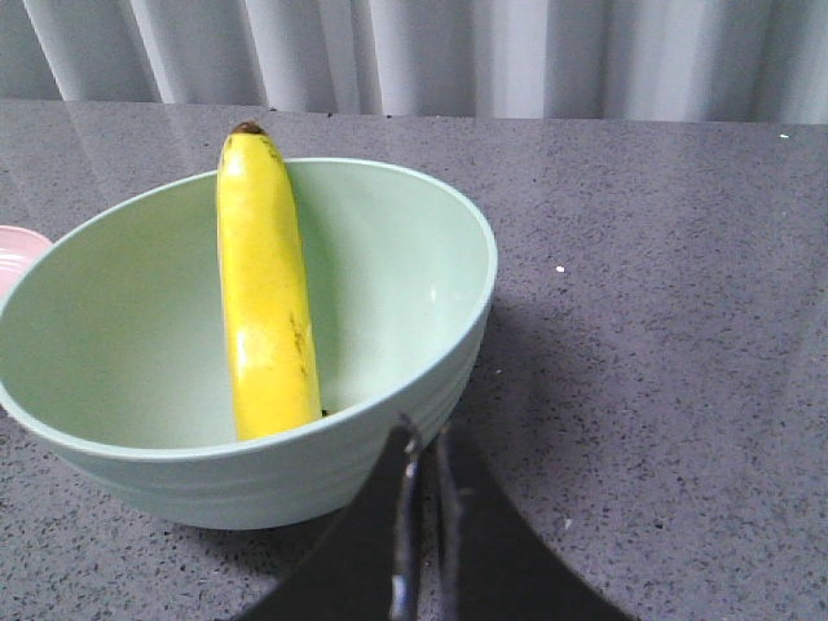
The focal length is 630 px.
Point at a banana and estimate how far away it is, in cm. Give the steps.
Position in the image: (272, 356)
Edge pixels: (222, 283), (304, 274)
Span in the image = √((304 − 222)² + (283 − 274)²) = 82 px
Actual span ≈ 3.8 cm
Distance = focal length × actual span ÷ span in the image = 630 × 3.8 ÷ 82 = 29.2 cm
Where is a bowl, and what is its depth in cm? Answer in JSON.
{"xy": [113, 365], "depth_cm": 28.3}
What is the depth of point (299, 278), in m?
0.301
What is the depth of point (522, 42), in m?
0.571
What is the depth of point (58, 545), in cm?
26.6
